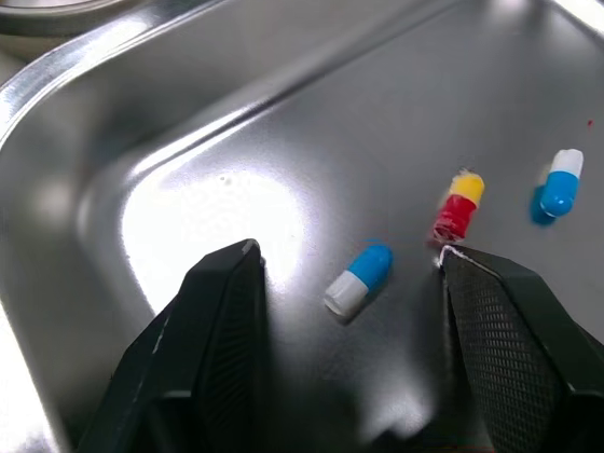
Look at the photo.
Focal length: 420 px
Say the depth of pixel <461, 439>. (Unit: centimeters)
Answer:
9.0cm
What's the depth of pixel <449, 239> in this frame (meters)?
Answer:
0.106m
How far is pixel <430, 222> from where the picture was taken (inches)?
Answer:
4.3in
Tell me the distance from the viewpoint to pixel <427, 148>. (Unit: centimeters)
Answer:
11.9cm
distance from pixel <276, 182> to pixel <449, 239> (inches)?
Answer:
1.9in
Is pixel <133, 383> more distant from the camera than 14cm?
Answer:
no
